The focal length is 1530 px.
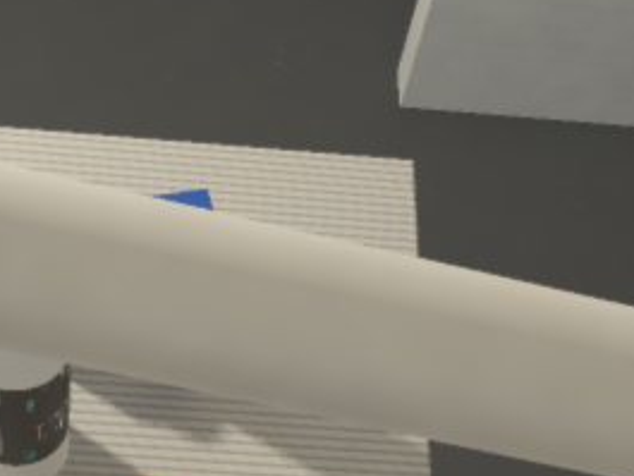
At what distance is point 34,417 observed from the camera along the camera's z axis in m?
1.034

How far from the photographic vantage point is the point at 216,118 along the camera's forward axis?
2.266 metres

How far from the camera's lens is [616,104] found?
233.0 cm

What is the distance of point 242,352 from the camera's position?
514 millimetres

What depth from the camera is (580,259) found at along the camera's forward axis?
2.213 meters

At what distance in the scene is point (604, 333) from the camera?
542 mm
